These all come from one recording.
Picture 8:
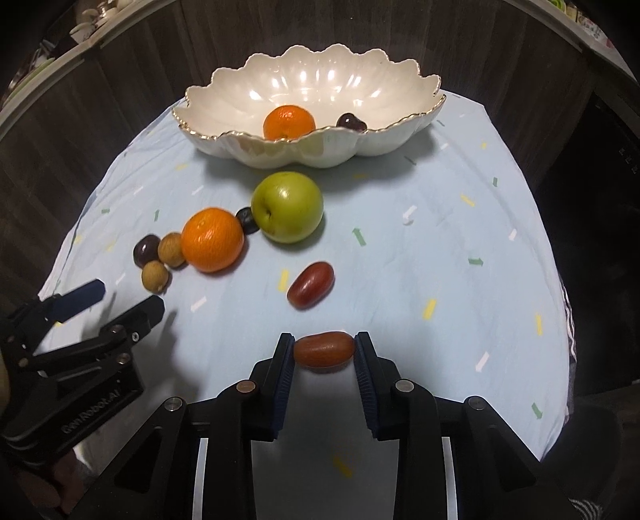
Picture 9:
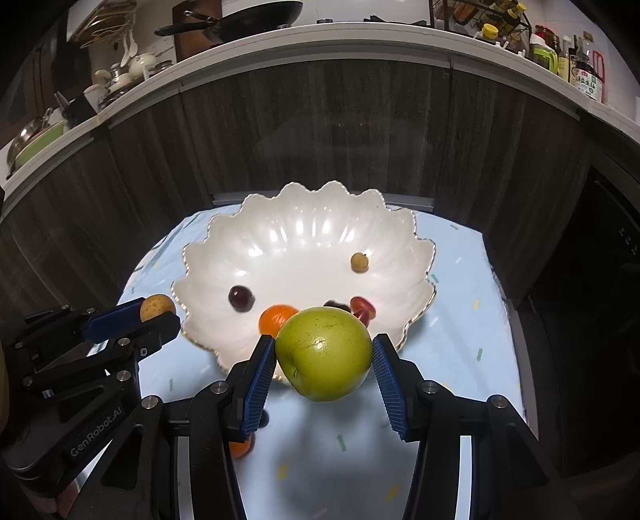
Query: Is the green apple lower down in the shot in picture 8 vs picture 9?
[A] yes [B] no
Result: B
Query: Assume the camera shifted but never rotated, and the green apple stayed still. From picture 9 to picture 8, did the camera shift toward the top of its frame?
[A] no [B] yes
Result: A
